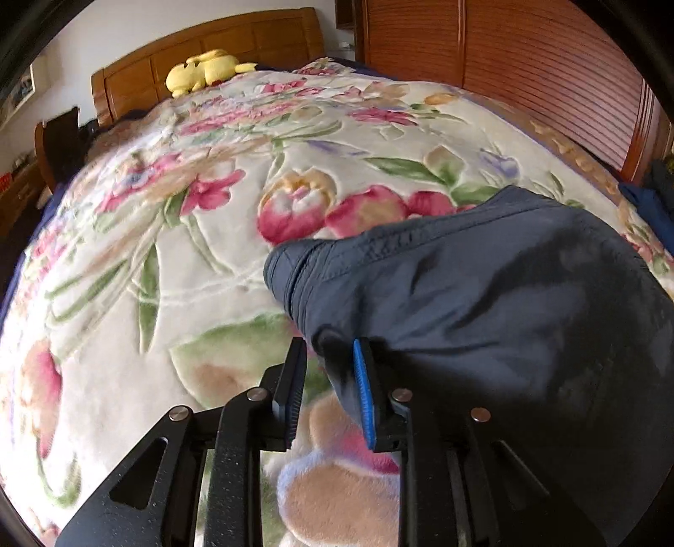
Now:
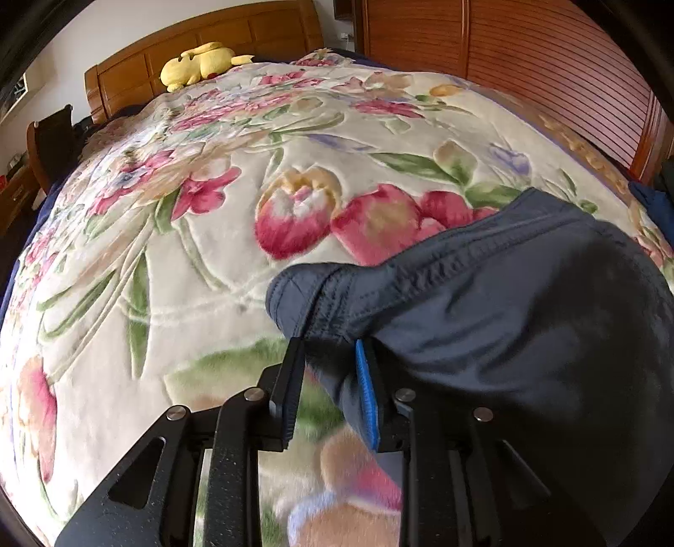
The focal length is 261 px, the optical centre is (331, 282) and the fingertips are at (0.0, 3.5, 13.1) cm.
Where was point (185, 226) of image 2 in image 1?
[194, 221]
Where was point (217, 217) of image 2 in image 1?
[224, 213]
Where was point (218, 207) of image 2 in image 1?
[224, 204]
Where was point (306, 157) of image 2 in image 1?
[305, 161]
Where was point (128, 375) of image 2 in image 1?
[136, 350]
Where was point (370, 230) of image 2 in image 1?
[360, 225]
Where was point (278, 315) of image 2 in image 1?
[272, 283]
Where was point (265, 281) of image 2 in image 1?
[264, 262]
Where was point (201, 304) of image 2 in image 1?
[207, 286]
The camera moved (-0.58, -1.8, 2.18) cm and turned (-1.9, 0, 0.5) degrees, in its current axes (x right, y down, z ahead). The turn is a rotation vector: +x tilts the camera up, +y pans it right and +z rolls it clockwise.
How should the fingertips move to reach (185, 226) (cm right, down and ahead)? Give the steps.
In image 1: (194, 221)
Lens distortion: too large to triangulate
Depth by eye ≈ 22.6 cm
Right of the camera ≈ -14.4 cm
Down from the camera ≈ -5.5 cm
From the fingertips = (right, down, depth) − fingertips = (-14.4, -5.5, 22.6) − (0.0, 3.5, 13.1) = (-14.4, -9.0, 9.5) cm
Between the fingers? no
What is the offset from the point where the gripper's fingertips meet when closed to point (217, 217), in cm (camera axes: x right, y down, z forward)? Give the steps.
In image 1: (224, 213)
Lens distortion: too large to triangulate
Depth by eye ≈ 22.6 cm
Right of the camera ≈ -10.8 cm
Down from the camera ≈ -6.1 cm
From the fingertips = (right, down, depth) − fingertips = (-10.8, -6.1, 22.6) − (0.0, 3.5, 13.1) = (-10.8, -9.6, 9.5) cm
Between the fingers? no
